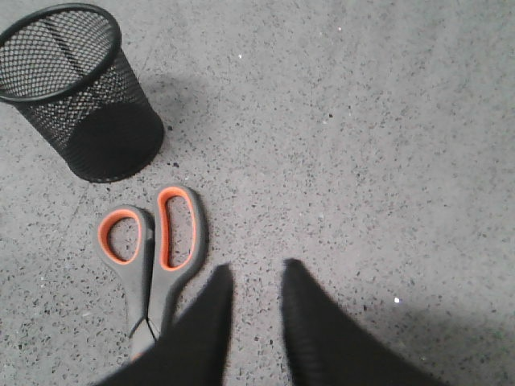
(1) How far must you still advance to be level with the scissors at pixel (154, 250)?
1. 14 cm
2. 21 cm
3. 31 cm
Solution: 1
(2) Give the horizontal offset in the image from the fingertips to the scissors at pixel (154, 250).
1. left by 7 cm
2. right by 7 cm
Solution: 1
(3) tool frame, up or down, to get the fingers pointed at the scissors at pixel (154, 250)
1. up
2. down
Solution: 2
